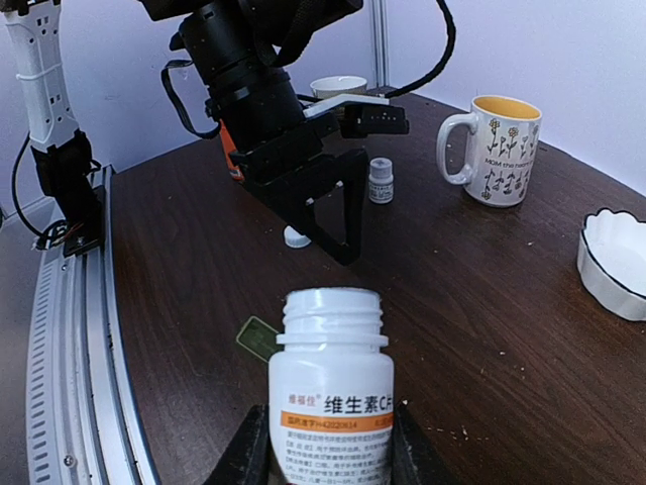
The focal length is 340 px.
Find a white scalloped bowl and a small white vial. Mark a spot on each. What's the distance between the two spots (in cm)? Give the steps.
White scalloped bowl: at (616, 263), depth ≈ 28.1 cm
Small white vial: at (381, 182), depth ≈ 39.5 cm
Offset across the image ≈ 26.9 cm
Depth offset = 39.5 - 28.1 = 11.4 cm
Total distance = √(offset across the image² + depth offset²) = √(26.9² + 11.4²) = 29.2 cm
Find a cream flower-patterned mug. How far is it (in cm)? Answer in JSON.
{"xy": [500, 147], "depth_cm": 33.6}
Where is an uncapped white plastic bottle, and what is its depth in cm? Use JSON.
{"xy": [331, 394], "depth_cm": 7.3}
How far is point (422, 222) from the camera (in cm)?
38.0
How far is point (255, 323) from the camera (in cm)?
29.0
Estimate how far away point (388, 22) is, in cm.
76.6
